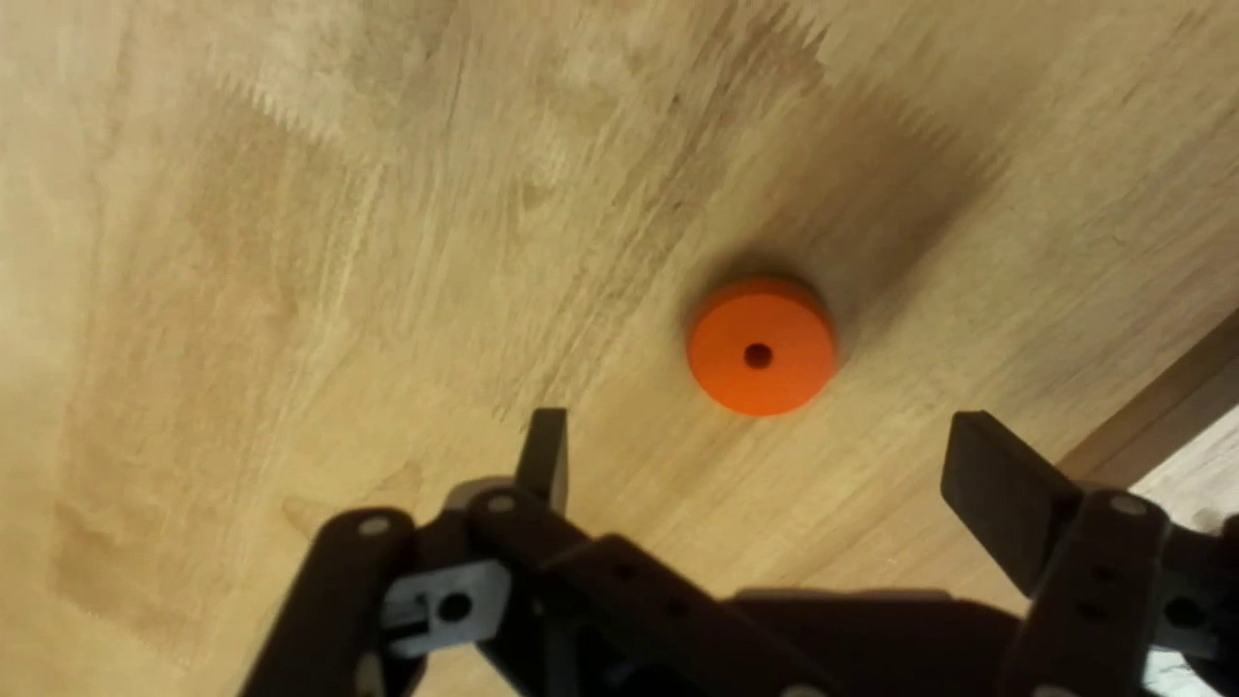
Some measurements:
**Question:** I need the width of the orange disc.
a. 36 mm b. 65 mm c. 21 mm
**Answer:** a

**Question:** How far apart are the orange disc at (760, 388) and the wooden table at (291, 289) in real space, point to point?
a. 87 mm b. 56 mm c. 137 mm
**Answer:** c

